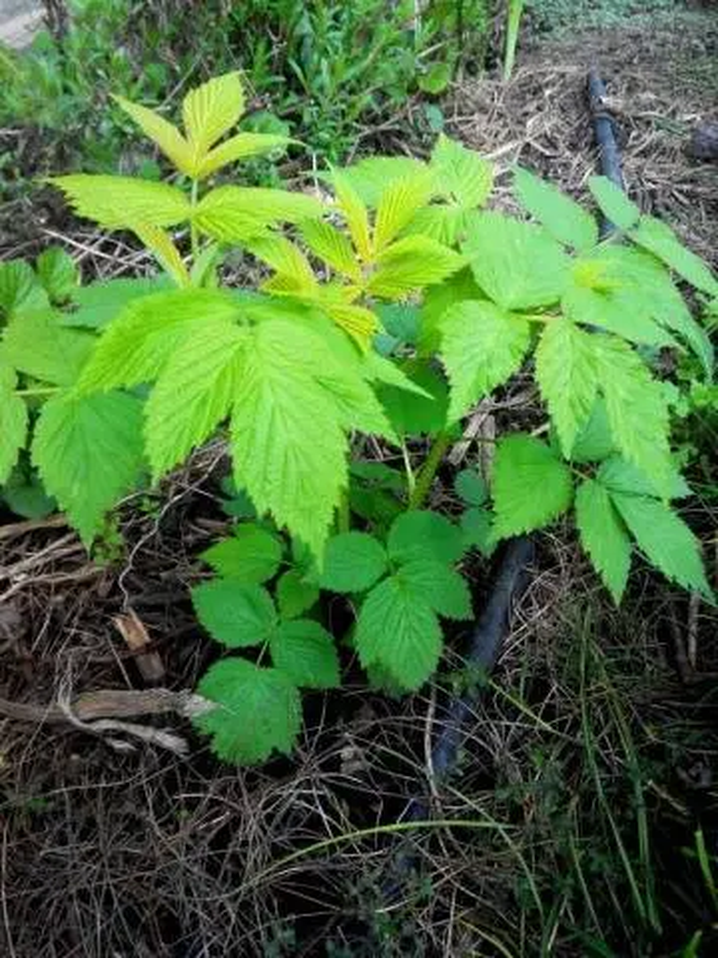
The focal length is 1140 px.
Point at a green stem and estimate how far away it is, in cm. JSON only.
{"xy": [429, 472], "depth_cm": 65.0}
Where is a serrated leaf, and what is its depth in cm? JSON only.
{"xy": [288, 434], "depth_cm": 46.3}
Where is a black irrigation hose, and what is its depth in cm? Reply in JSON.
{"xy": [509, 565], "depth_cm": 72.5}
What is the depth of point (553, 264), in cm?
57.2
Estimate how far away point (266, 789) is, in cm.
64.6
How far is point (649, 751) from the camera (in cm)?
66.9
